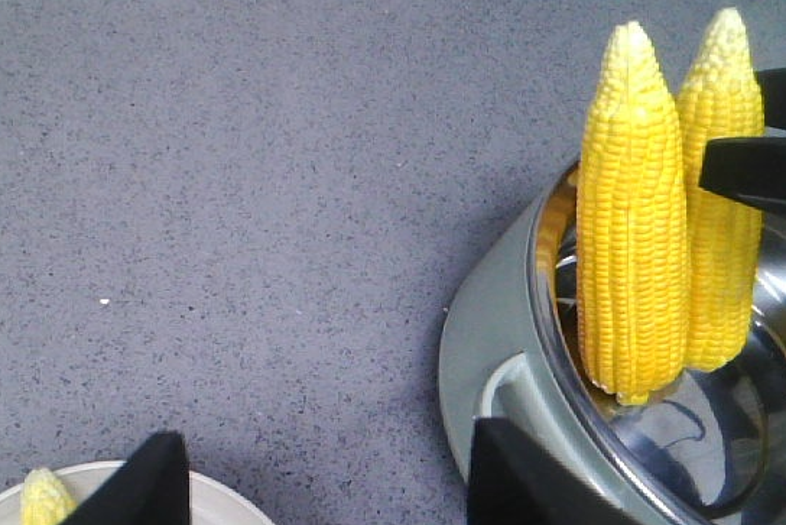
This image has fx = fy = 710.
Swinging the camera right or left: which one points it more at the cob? right
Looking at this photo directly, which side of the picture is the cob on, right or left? right
